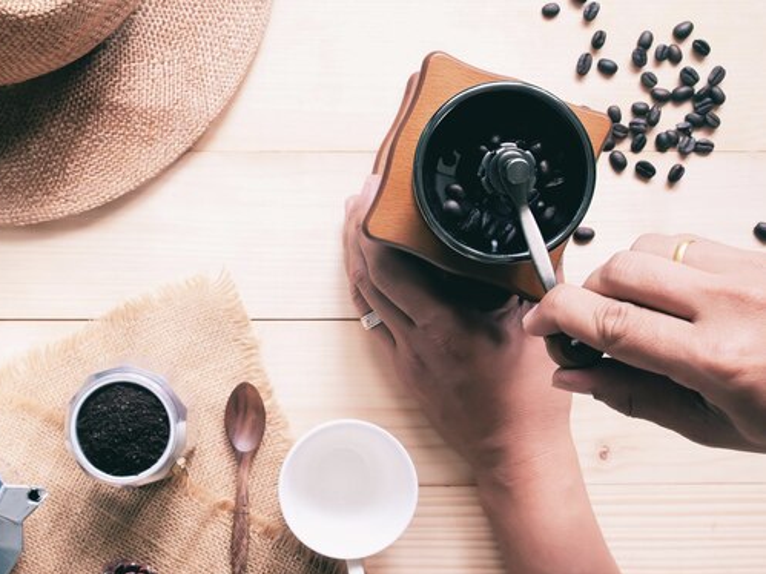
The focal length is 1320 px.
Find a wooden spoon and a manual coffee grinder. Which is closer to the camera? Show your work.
Wooden spoon: pixel (244, 453), depth: about 77.7 cm
Manual coffee grinder: pixel (493, 172), depth: about 61.9 cm
Depths: 61.9 < 77.7
Closer to the camera: manual coffee grinder
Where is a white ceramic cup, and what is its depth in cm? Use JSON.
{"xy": [349, 491], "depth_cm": 77.7}
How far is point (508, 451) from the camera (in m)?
0.78
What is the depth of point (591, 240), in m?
0.80
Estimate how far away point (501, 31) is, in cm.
81.4
